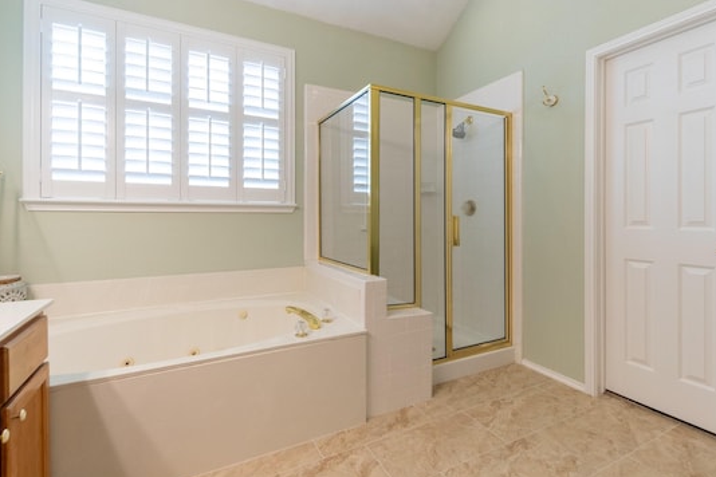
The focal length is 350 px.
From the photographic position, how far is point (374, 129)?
6.80 ft

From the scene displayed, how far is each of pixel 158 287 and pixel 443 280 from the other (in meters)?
1.88

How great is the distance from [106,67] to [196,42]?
0.57m

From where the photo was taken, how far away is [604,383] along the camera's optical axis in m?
2.11

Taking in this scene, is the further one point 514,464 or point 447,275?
point 447,275

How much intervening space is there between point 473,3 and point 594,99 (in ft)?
4.64

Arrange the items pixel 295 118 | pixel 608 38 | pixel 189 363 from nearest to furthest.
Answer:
pixel 189 363
pixel 608 38
pixel 295 118

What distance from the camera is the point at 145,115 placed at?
2180 millimetres

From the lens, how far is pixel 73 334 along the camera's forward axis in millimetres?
1891

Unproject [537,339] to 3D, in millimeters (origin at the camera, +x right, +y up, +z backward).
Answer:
(1225, -686, -2420)

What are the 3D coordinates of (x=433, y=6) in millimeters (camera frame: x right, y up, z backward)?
(621, 1908, -2766)

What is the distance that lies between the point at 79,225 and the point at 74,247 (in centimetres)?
13

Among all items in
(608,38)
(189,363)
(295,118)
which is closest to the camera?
(189,363)

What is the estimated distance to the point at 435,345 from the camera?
2.33 m

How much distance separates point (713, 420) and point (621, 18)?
209cm

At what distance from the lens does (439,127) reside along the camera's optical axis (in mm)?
2318

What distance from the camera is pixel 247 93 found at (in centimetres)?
246

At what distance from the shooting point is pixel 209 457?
1519 millimetres

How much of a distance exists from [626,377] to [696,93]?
1.54 m

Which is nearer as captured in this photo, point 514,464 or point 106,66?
point 514,464

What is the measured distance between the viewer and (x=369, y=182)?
2.08m

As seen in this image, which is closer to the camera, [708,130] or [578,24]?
[708,130]

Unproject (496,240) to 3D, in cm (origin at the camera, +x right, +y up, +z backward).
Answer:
(104, -1, -261)
